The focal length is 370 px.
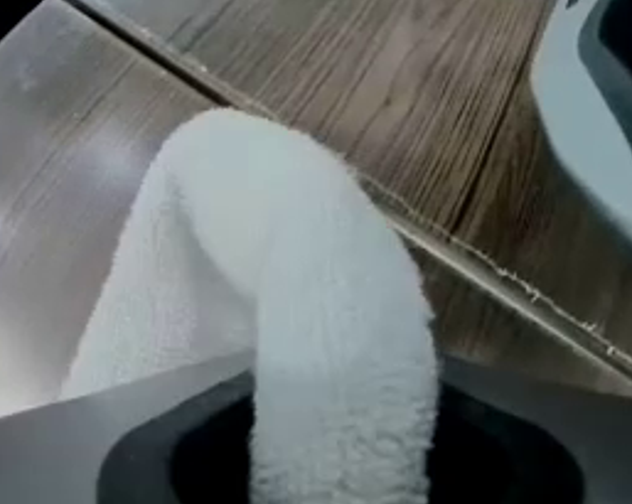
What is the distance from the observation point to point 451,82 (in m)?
0.154

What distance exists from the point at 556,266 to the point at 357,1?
0.159m

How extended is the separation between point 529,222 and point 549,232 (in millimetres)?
13

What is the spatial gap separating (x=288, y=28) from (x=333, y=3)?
2.7 centimetres

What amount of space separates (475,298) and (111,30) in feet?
0.622

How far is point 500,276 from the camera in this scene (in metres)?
0.151

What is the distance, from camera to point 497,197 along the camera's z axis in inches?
6.08

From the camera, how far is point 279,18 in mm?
141

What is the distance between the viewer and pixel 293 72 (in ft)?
0.462

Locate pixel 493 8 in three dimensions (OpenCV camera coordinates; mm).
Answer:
(99, -130, 163)

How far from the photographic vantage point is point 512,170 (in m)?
0.157

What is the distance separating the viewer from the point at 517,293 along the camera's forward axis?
0.152m

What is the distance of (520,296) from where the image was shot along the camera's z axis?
0.152 metres

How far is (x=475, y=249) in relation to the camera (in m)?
0.150

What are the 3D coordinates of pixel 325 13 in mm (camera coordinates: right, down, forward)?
(4, -107, 145)

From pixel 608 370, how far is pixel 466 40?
18.4cm

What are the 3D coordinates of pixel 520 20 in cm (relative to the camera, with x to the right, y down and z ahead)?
(11.7, -12.6, 16.5)

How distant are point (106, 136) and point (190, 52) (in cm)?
4.8
